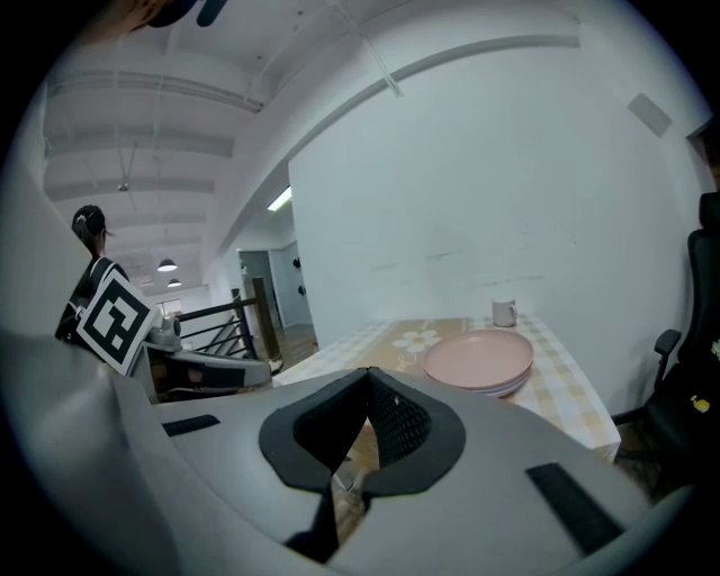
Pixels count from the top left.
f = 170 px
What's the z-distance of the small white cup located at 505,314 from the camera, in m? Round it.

Its depth is about 0.48 m.

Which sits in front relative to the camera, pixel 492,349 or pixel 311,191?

Pixel 492,349 is closer.

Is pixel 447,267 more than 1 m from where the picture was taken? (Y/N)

N

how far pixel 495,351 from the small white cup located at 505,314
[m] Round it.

roughly 0.20 m

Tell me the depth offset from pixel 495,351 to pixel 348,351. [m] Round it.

Pixel 348,351 is 0.25 m farther back.

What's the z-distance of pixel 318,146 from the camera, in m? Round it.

Approximately 1.02 m.

